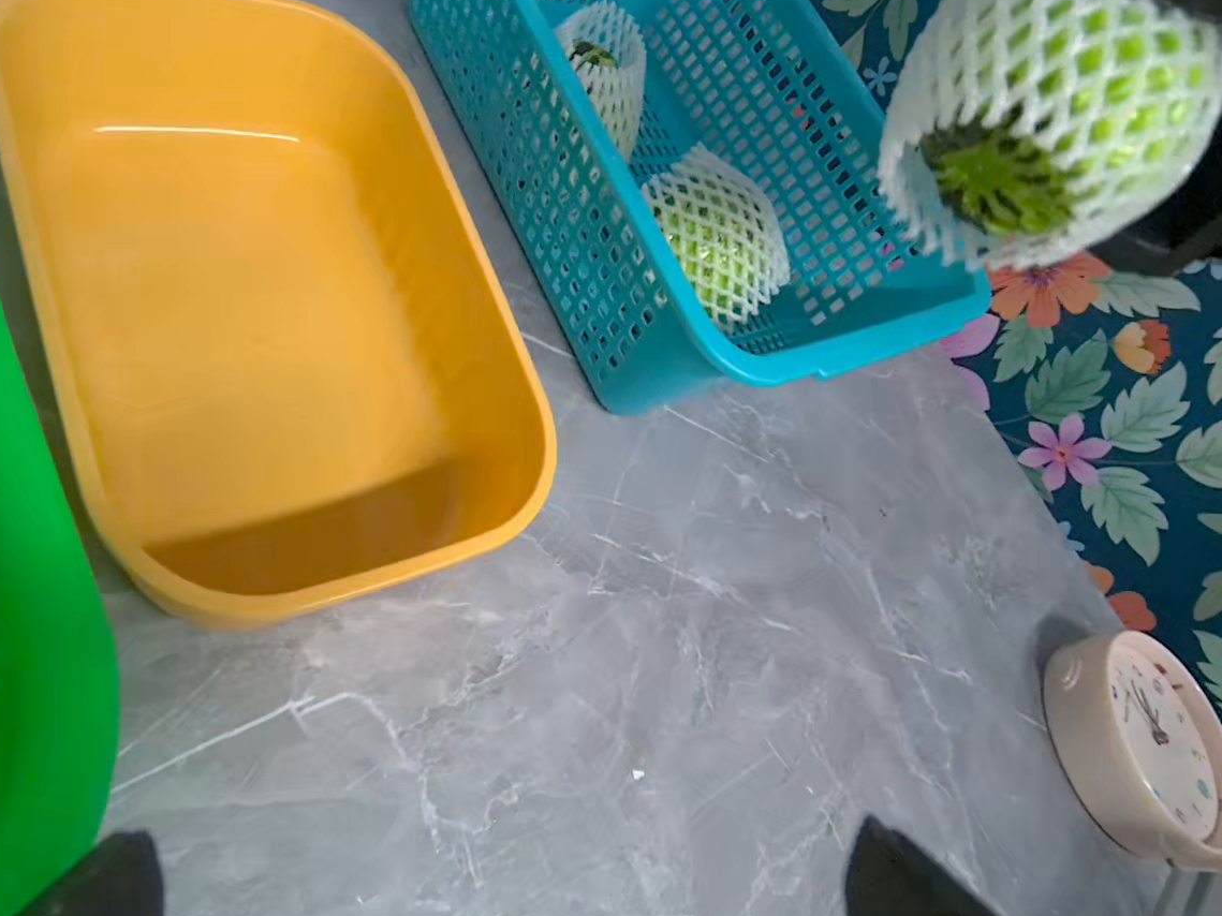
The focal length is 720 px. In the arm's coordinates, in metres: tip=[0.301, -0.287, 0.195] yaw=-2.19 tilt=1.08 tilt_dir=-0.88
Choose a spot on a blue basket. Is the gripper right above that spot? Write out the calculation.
Blue basket: at (503, 180)
Going straight down, the gripper lands at: (275, 906)
Error right in the picture ≈ 0.060 m
Error up in the picture ≈ 0.325 m
Picture right, in the arm's axes = (cos(yaw), sin(yaw)) = (cos(-2.19), sin(-2.19)) = (-0.580, -0.814)
Picture up, in the arm's axes = (-sin(yaw), cos(yaw)) = (0.814, -0.580)
Move = error right × picture right + error up × picture up = 0.060 × (-0.580, -0.814) + 0.325 × (0.814, -0.580) = (0.230, -0.237) m
Target = tip + move = (0.301, -0.287) + (0.230, -0.237) = (0.531, -0.524) m
Distance to move = √(0.230² + (-0.237)²) = 0.330 m
Lined up (within 0.02 m)? 0.330 ≥ 0.02, so no
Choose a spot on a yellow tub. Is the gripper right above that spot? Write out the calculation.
Yellow tub: at (248, 314)
Going straight down, the gripper lands at: (275, 906)
Error right in the picture ≈ -0.050 m
Error up in the picture ≈ 0.208 m
Picture right, in the arm's axes = (cos(yaw), sin(yaw)) = (cos(-2.19), sin(-2.19)) = (-0.580, -0.814)
Picture up, in the arm's axes = (-sin(yaw), cos(yaw)) = (0.814, -0.580)
Move = error right × picture right + error up × picture up = -0.050 × (-0.580, -0.814) + 0.208 × (0.814, -0.580) = (0.198, -0.080) m
Target = tip + move = (0.301, -0.287) + (0.198, -0.080) = (0.499, -0.367) m
Distance to move = √(0.198² + (-0.080)²) = 0.214 m
Lined up (within 0.02 m)? 0.214 ≥ 0.02, so no
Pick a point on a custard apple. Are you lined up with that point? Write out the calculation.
Custard apple: at (1084, 69)
Going straight down, the gripper lands at: (275, 906)
Error right in the picture ≈ 0.131 m
Error up in the picture ≈ 0.171 m
Picture right, in the arm's axes = (cos(yaw), sin(yaw)) = (cos(-2.19), sin(-2.19)) = (-0.580, -0.814)
Picture up, in the arm's axes = (-sin(yaw), cos(yaw)) = (0.814, -0.580)
Move = error right × picture right + error up × picture up = 0.131 × (-0.580, -0.814) + 0.171 × (0.814, -0.580) = (0.063, -0.206) m
Target = tip + move = (0.301, -0.287) + (0.063, -0.206) = (0.364, -0.493) m
Distance to move = √(0.063² + (-0.206)²) = 0.215 m
Lined up (within 0.02 m)? 0.215 ≥ 0.02, so no
